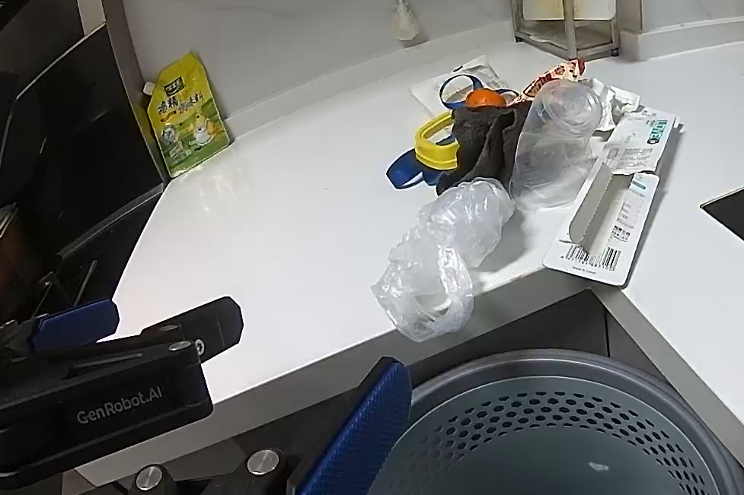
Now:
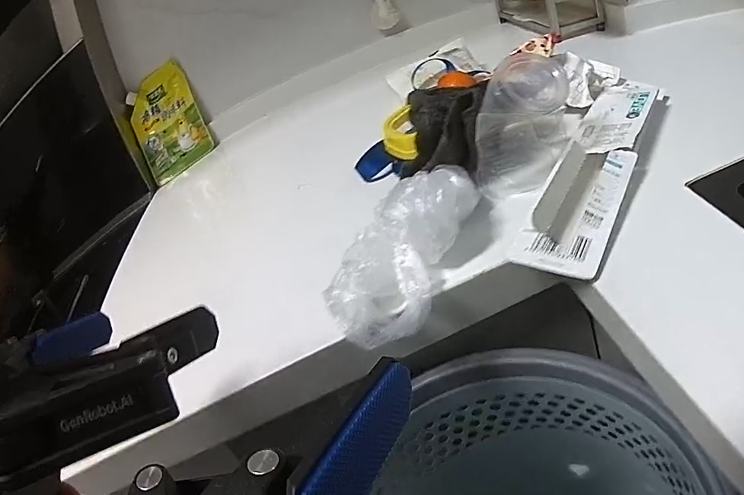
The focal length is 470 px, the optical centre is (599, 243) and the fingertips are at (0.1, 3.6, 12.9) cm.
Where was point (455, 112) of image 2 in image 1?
[495, 129]
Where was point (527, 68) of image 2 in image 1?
[563, 92]
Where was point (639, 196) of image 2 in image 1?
[659, 214]
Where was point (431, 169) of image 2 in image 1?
[471, 180]
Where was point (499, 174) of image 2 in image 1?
[532, 188]
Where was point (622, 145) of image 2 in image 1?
[645, 168]
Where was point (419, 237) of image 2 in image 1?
[464, 242]
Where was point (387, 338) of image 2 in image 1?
[434, 333]
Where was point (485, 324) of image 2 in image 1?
[516, 324]
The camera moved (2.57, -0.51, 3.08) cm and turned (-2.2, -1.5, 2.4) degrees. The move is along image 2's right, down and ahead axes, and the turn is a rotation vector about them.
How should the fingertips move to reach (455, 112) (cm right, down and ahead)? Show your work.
Same point in image 1: (495, 129)
Lens distortion: too large to triangulate
Depth ≈ 28.8 cm
Right of the camera ≈ -9.4 cm
Down from the camera ≈ -8.6 cm
Offset = (right, down, depth) - fingertips = (-9.4, -8.6, 28.8) - (0.1, 3.6, 12.9) = (-9.5, -12.2, 15.9) cm
Between the fingers? no
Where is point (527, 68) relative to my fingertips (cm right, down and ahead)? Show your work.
Same point in image 1: (563, 92)
Lens distortion: too large to triangulate
Depth ≈ 27.8 cm
Right of the camera ≈ -4.5 cm
Down from the camera ≈ -11.0 cm
Offset = (right, down, depth) - fingertips = (-4.5, -11.0, 27.8) - (0.1, 3.6, 12.9) = (-4.6, -14.6, 14.9) cm
Between the fingers? no
